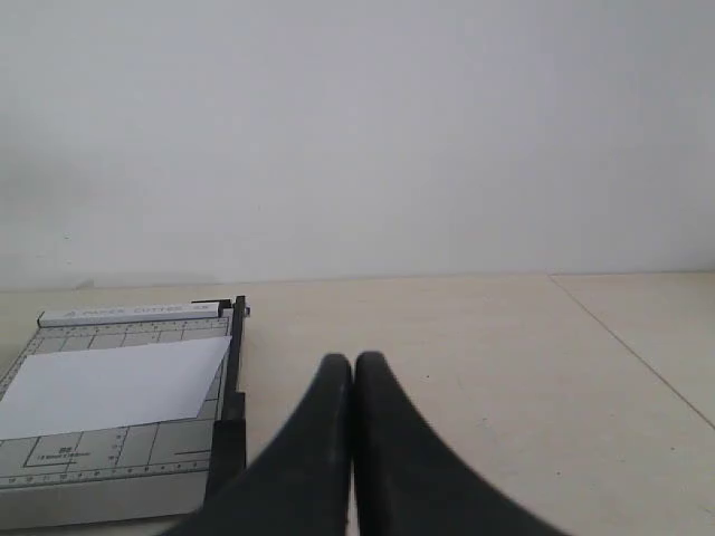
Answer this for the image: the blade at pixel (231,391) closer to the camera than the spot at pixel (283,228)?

Yes

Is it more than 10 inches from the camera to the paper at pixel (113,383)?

Yes

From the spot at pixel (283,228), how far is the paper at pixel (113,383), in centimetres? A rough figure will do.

The distance is about 29 centimetres.

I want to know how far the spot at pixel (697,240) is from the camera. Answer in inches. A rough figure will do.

I'd say 30 inches.

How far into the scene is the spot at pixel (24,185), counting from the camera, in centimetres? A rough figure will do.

I'd say 62 centimetres.

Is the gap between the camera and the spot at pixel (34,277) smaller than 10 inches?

No

